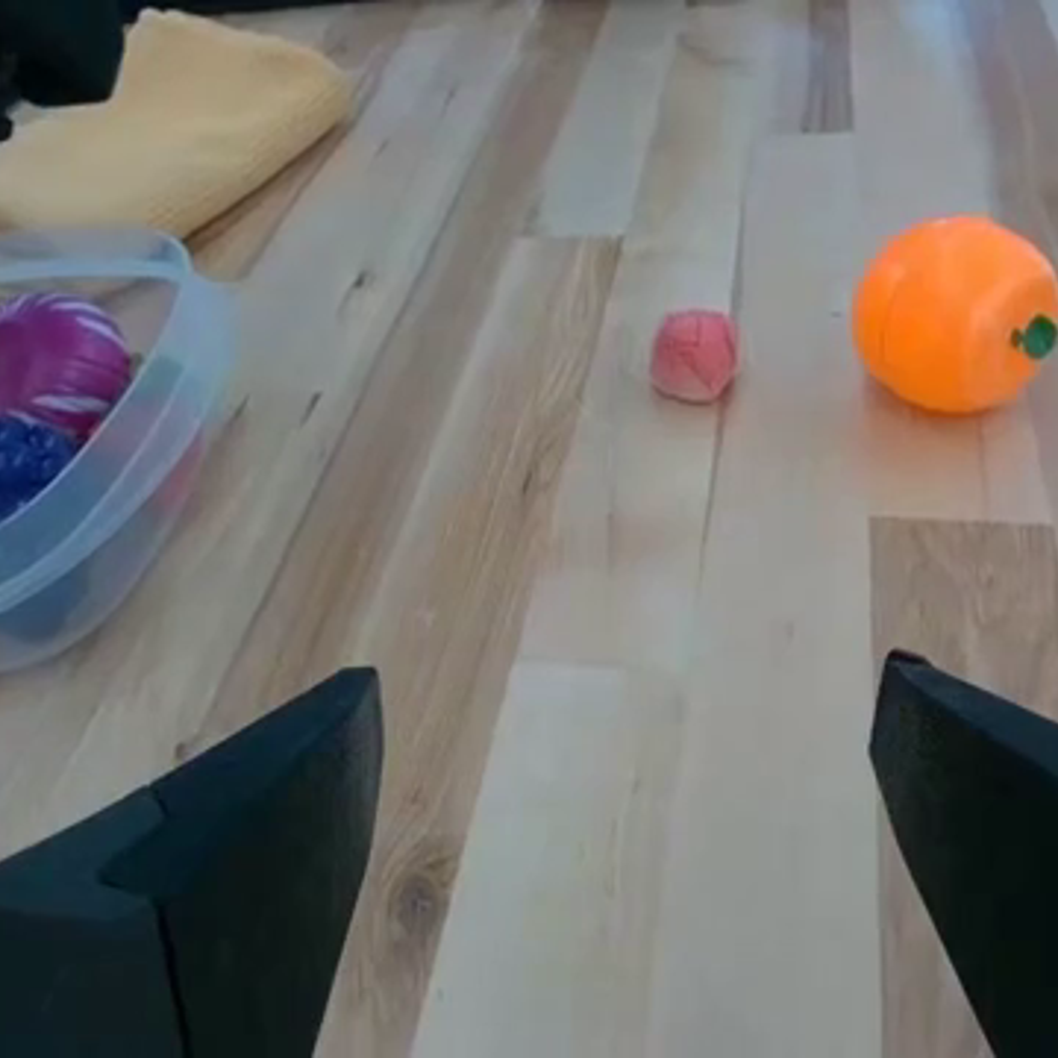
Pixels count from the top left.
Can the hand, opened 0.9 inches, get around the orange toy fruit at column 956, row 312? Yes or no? no
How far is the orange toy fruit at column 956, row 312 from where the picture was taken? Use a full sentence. The range from the camera to the orange toy fruit at column 956, row 312 is 0.259 meters.
